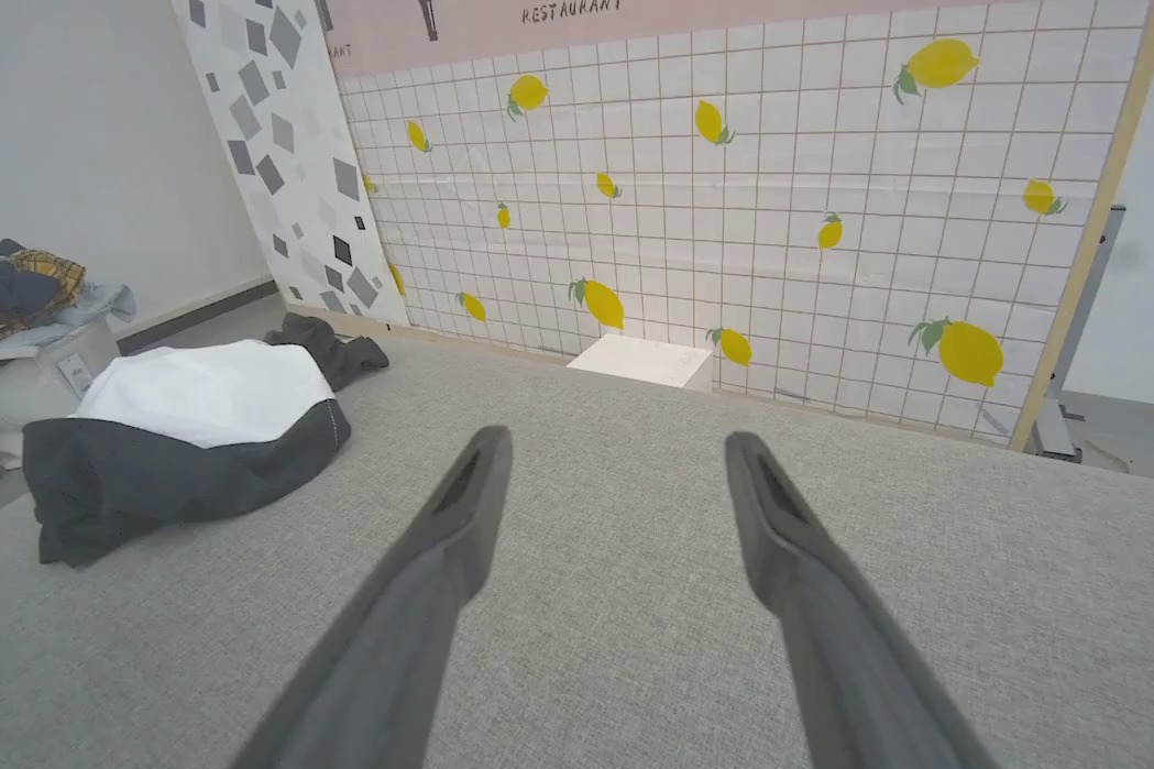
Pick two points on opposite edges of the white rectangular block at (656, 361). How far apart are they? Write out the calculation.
Real size ≈ 23.2 cm
Edges: (588, 349), (711, 371)
Size in the image = √((711 - 588)² + (371 - 349)²) = 125 px
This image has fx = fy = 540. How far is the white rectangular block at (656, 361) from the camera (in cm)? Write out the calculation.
Depth = focal length × real size / size in the image = 540 × 23.2 / 125 = 100.2 cm
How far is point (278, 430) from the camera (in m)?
0.358
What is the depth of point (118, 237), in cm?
156.9
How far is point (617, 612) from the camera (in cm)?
24.2
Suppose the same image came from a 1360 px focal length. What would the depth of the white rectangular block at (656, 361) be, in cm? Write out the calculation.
Depth = focal length × real size / size in the image = 1360 × 23.2 / 125 = 252.4 cm
